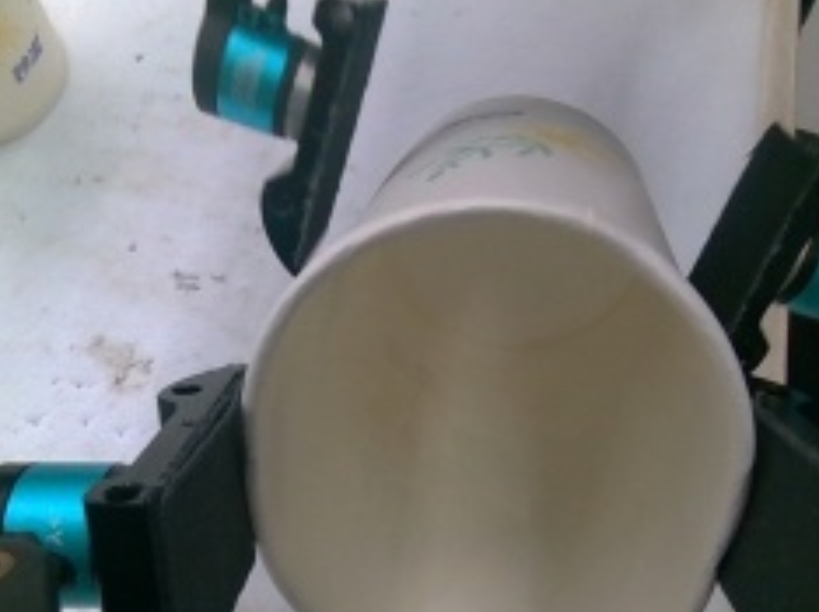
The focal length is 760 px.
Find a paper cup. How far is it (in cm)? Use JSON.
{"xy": [502, 407], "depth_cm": 14.6}
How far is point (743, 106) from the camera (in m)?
0.23
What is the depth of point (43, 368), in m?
0.22
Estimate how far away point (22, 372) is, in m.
0.22
